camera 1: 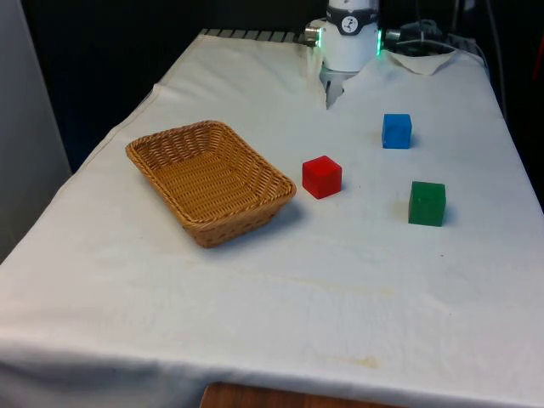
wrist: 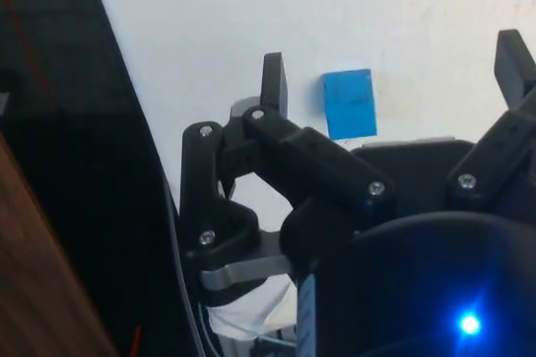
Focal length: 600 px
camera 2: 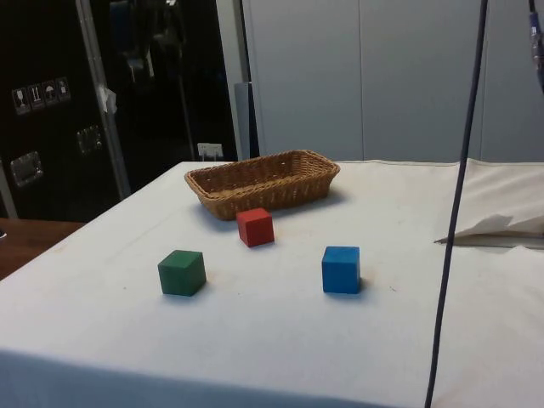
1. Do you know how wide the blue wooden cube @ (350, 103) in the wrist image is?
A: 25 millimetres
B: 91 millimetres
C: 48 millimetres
C
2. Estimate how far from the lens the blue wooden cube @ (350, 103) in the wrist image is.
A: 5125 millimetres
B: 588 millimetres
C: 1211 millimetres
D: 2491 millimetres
B
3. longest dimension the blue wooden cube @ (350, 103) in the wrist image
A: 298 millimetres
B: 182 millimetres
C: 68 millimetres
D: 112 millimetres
C
